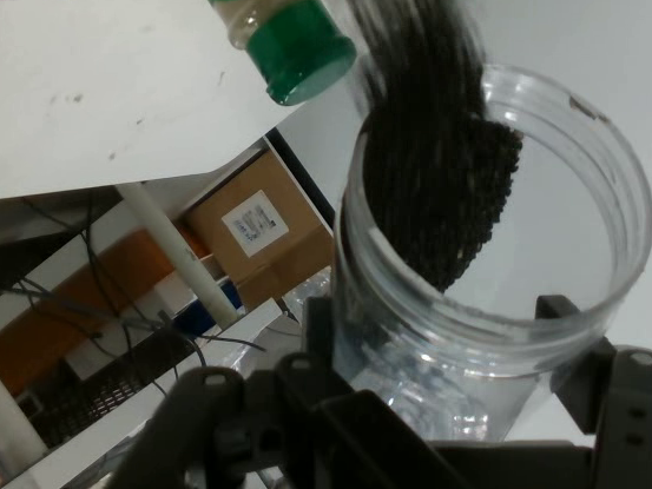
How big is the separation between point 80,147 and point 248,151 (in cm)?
83.8

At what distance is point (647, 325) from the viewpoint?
93.9 cm

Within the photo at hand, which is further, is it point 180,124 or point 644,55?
point 644,55

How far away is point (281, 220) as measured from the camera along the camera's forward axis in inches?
53.66

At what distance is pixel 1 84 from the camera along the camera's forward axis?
34.5 centimetres

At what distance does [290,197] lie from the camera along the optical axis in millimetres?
1351

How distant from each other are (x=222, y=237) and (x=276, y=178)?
165 millimetres

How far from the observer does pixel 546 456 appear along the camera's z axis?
0.378 feet

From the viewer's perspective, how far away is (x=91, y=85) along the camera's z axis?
407 millimetres

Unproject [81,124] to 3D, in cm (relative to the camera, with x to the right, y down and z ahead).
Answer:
(-15.3, -7.6, 45.0)

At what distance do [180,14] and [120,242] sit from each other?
3.100ft

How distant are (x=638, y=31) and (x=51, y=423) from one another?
1.257 m

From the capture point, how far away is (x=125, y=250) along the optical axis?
1290 millimetres

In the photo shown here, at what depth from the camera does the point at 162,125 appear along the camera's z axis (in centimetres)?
55.2

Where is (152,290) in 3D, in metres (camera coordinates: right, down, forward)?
(-0.313, 0.083, 1.291)

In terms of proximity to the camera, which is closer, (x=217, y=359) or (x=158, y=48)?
(x=158, y=48)

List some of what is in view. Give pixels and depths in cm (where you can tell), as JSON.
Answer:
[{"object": "green-capped bottle", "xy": [285, 31], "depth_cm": 24.8}, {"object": "jar", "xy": [491, 231]}, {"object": "cardboard box", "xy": [256, 226], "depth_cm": 137.9}]

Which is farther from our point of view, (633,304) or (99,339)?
(99,339)
